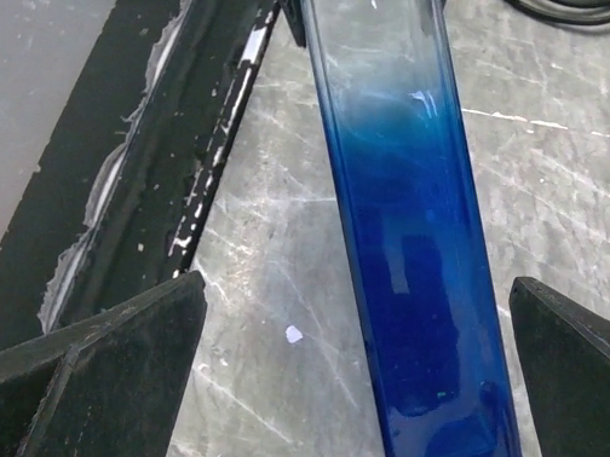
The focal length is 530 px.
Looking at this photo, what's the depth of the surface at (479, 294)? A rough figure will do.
214 millimeters
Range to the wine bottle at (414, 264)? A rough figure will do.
214 millimeters
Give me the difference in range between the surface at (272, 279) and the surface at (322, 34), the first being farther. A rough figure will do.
98 millimeters
